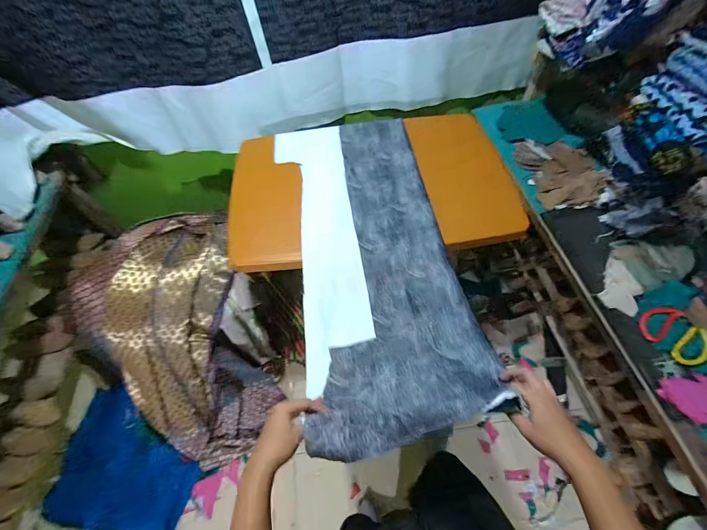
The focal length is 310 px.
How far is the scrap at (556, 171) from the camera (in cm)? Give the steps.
Edges: (514, 145), (610, 179)
Physical size ≈ 31.9 cm
Size in the image = sqrt((610 - 514)^2 + (179 - 145)^2) = 102 px
Distance = focal length * physical size / size in the image = 310 * 31.9 / 102 = 97.0 cm
